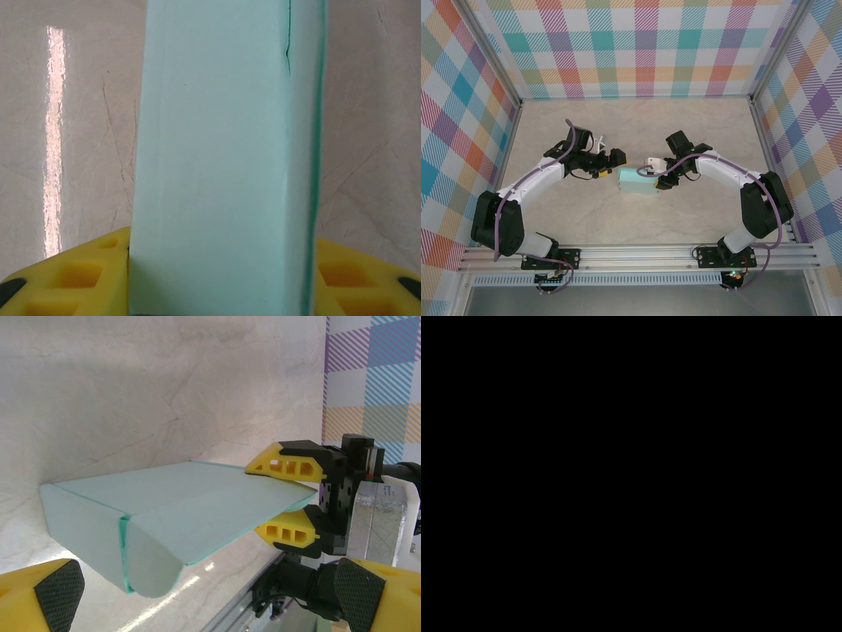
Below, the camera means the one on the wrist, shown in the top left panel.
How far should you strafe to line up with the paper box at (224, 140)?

3 mm right.

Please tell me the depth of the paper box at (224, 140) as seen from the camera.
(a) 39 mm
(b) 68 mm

b

